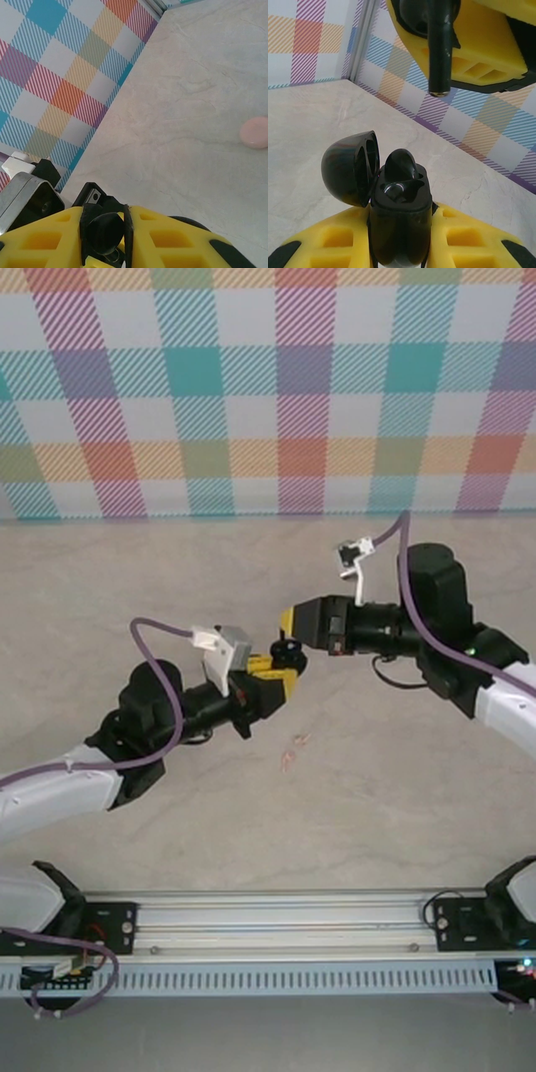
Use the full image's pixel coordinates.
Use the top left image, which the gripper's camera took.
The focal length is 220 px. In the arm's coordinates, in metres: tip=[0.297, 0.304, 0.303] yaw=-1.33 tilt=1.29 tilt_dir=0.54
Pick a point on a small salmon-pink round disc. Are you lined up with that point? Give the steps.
Small salmon-pink round disc: pixel (259, 133)
Going straight down, the gripper lands at: (105, 217)
Gap right in the picture: about 0.048 m
Gap up in the picture: about 0.174 m
Picture right, in the arm's axes = (cos(yaw), sin(yaw)) = (cos(-1.33), sin(-1.33)) = (0.238, -0.971)
Picture up, in the arm's axes = (-sin(yaw), cos(yaw)) = (0.971, 0.238)
Move = gap right * picture right + gap up * picture up = 0.048 * (0.238, -0.971) + 0.174 * (0.971, 0.238) = (0.180, -0.005) m
New position = tip + move = (0.297, 0.304) + (0.180, -0.005) = (0.477, 0.299) m
Distance to move = sqrt(0.180^2 + (-0.005)^2) = 0.180 m
Lined up (within 0.02 m)? 0.180 >= 0.02, so no
